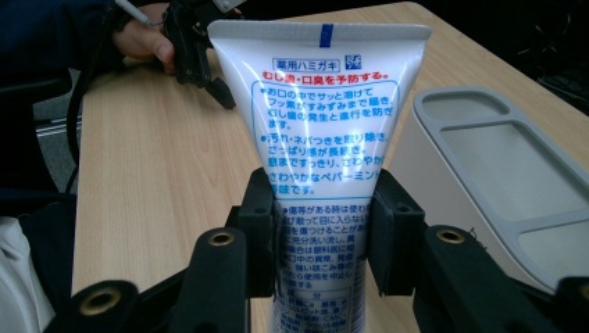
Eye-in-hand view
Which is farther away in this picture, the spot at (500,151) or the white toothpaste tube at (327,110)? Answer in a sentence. Of the spot at (500,151) and the white toothpaste tube at (327,110), the one with the larger depth is the spot at (500,151).
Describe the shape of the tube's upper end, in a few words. Wide and flat, tapering downward
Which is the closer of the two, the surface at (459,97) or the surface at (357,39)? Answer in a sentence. Comparing the surface at (459,97) and the surface at (357,39), the smaller distance from the camera belongs to the surface at (357,39).
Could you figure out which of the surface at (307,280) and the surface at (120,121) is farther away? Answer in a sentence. Out of the surface at (307,280) and the surface at (120,121), the one further from the camera is the surface at (120,121).
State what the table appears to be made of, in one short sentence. The table appears to be made of light-coloured wood or a wood-look laminate.
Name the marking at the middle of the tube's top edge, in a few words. A small dark blue rectangle
